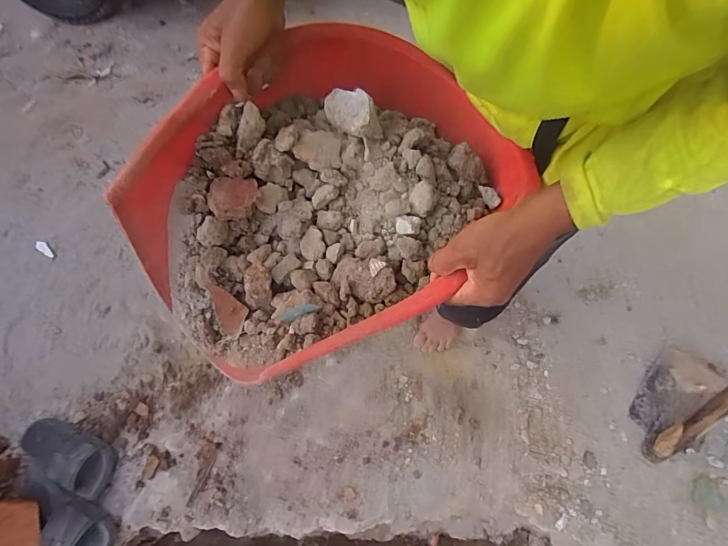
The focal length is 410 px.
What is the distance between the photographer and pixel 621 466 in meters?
0.919

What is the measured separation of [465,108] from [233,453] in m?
0.908

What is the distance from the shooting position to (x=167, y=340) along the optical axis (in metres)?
1.119

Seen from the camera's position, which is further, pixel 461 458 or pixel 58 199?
pixel 58 199

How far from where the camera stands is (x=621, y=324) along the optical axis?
1047 mm

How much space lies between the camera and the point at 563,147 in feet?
1.412

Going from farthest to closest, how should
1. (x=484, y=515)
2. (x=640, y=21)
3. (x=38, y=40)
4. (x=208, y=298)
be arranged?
(x=38, y=40), (x=484, y=515), (x=208, y=298), (x=640, y=21)

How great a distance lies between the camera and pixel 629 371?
99.1 cm

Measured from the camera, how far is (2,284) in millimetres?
1174

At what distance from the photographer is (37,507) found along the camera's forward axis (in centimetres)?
94.5

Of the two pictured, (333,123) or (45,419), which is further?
(45,419)

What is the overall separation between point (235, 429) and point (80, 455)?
0.333 meters

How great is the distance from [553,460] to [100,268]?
1.301 m

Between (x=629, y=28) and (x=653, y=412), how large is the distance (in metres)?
1.033

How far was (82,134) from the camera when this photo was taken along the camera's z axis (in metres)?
1.362

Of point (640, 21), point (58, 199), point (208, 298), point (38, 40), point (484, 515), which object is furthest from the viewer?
point (38, 40)

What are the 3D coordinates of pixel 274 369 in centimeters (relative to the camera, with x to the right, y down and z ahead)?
(-7.6, 8.3, 35.1)

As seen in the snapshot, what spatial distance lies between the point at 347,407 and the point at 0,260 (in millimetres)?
1066

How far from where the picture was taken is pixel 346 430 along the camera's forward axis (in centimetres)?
101.6

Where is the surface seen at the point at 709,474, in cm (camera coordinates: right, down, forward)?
(78.1, 45.5, 88.1)

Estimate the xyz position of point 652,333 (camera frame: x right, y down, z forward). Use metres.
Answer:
(0.742, 0.157, 1.018)

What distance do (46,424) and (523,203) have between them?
48.74 inches

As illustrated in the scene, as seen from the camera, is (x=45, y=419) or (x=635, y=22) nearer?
(x=635, y=22)
